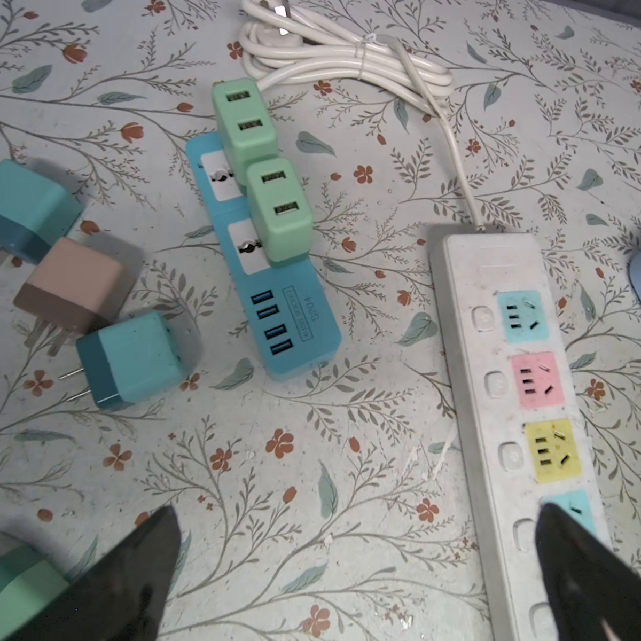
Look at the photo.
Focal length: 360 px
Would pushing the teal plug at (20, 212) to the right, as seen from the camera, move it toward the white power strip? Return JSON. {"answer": "yes"}
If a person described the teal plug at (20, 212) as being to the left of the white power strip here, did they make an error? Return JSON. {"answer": "no"}
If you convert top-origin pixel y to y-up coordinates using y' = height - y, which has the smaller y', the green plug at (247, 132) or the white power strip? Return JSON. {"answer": "the white power strip"}
